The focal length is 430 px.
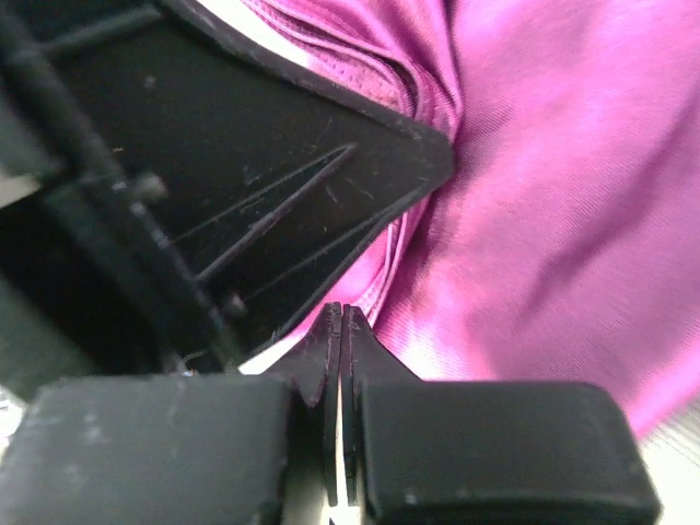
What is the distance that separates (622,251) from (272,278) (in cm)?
7.8

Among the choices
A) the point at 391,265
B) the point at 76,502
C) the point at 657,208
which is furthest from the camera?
the point at 391,265

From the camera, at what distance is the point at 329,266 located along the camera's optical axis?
10.2 cm

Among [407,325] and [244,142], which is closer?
[244,142]

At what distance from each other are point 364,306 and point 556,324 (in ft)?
0.208

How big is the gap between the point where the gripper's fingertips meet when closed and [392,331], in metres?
0.019

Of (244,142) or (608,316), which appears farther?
(608,316)

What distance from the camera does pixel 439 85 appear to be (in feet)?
0.380

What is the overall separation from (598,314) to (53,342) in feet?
0.354

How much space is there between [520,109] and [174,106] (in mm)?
82

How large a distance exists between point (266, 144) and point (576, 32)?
0.071m

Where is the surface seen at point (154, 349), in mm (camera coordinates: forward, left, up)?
(68, 32, -14)

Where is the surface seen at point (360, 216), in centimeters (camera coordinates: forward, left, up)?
(10.3, -0.2, 1.1)

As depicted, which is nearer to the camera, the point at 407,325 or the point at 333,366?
the point at 333,366

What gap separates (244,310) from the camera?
0.293 ft

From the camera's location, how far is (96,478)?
0.030 m

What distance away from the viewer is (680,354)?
0.292 ft

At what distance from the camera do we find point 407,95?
11.2 centimetres

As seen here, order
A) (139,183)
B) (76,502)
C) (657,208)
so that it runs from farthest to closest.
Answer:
1. (657,208)
2. (139,183)
3. (76,502)

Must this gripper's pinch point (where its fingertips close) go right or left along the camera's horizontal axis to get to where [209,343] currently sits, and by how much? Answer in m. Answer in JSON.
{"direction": "left", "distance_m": 0.022}

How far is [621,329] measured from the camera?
0.098 m

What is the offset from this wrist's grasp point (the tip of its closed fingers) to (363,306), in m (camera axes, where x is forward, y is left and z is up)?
(0.002, -0.007, 0.002)

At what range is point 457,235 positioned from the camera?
13.1 cm

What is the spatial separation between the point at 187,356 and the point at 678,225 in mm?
96

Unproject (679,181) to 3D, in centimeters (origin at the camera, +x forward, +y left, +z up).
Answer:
(8.2, -6.4, 1.6)

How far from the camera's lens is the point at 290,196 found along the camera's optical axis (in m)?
0.089
